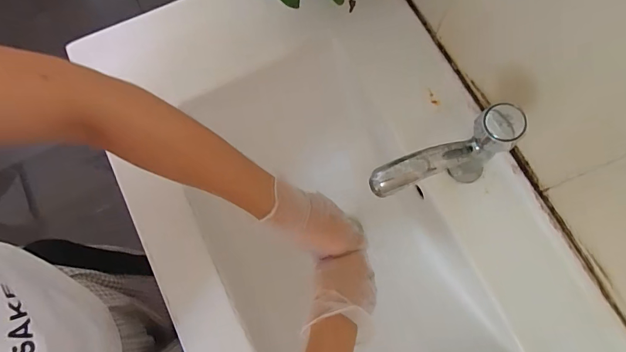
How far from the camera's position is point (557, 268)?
411mm

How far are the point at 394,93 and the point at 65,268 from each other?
45.6 cm

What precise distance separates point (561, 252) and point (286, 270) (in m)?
0.348

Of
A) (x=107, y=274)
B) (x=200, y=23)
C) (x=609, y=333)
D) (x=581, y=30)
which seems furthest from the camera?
(x=200, y=23)

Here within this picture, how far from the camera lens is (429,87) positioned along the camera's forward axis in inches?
19.09

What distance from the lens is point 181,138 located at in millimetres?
321

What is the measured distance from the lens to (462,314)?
0.449m

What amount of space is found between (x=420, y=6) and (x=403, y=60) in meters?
0.074

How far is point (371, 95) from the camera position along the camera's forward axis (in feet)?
1.671

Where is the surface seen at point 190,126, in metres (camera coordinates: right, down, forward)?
(-0.108, -0.043, 0.332)

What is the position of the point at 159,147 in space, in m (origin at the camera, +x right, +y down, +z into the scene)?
(-0.129, -0.023, 0.317)

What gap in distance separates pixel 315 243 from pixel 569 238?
300 mm

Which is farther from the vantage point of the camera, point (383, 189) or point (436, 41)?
point (436, 41)

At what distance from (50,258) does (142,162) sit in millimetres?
196

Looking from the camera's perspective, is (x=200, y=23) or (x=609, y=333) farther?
(x=200, y=23)

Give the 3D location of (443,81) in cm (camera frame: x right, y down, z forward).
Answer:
(17.3, -12.4, 48.3)

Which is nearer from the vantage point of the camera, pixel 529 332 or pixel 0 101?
pixel 0 101

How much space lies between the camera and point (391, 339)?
0.471 meters

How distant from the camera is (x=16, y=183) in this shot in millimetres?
537

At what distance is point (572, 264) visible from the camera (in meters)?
0.408

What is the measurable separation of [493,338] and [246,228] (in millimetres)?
345

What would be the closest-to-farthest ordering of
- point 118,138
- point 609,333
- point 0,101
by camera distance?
point 0,101
point 118,138
point 609,333

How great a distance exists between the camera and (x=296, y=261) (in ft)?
1.683
